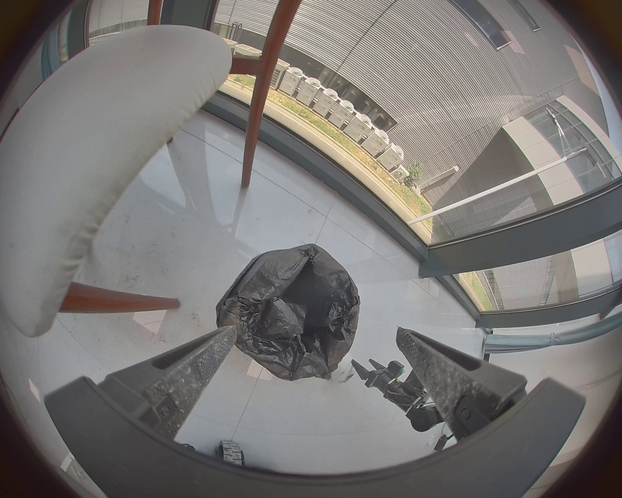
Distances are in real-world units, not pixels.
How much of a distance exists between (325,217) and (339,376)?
24.01 inches

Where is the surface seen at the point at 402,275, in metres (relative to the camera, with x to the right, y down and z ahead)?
(0.468, 0.134, 0.796)

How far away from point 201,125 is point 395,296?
1108 millimetres

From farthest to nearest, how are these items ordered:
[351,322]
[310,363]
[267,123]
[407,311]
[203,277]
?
[407,311]
[267,123]
[203,277]
[351,322]
[310,363]

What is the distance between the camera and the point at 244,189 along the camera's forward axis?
52.5 centimetres

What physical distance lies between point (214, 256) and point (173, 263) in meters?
0.121

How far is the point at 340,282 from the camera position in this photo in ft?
1.112

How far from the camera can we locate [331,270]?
0.330 meters

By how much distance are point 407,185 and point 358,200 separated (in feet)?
0.720

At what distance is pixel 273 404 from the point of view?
41.5 cm

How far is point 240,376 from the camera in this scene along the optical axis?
0.400m

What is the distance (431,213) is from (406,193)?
0.554 ft

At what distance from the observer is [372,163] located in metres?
0.600

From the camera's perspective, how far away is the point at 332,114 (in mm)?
485

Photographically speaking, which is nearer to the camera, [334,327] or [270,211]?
[334,327]

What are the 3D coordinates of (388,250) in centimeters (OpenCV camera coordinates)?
(37.8, 0.3, 78.0)

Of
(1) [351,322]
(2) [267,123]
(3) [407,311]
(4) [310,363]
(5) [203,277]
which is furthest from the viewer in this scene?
(3) [407,311]

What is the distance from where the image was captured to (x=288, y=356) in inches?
9.68

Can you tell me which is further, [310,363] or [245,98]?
[245,98]

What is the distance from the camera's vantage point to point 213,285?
1.409ft

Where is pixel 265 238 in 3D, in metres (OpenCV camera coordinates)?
(-0.144, -0.036, 0.526)

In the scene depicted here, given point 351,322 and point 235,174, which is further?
point 235,174

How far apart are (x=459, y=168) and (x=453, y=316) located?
1.174 m
